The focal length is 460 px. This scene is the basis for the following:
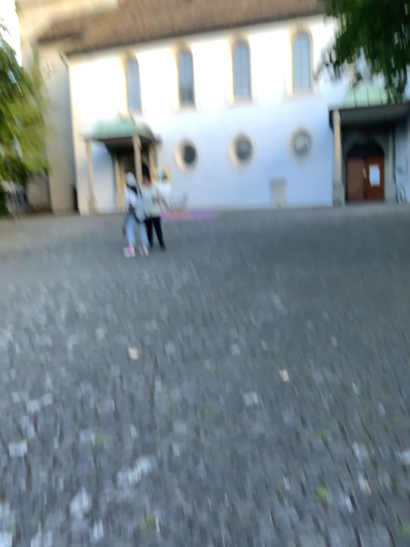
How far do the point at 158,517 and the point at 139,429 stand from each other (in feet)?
2.49

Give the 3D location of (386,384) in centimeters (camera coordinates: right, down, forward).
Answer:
(117, 75, 293)

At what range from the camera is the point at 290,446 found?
2320mm

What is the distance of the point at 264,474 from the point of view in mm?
2109

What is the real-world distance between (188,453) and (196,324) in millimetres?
2289

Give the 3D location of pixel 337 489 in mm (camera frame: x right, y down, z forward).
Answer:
(571, 951, 1965)

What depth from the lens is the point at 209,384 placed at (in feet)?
10.4

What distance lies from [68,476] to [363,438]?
1.48 meters

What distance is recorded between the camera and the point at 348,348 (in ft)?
12.0

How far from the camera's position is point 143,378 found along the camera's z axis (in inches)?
133

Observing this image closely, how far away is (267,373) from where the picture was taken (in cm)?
329

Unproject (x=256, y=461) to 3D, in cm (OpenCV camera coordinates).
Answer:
(25, 94, 222)

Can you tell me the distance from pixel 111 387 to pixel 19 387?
2.38 ft

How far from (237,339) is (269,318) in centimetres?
69

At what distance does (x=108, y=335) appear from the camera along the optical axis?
14.6 ft

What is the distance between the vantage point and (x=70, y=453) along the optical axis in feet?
7.95

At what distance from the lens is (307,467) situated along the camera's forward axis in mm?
2129
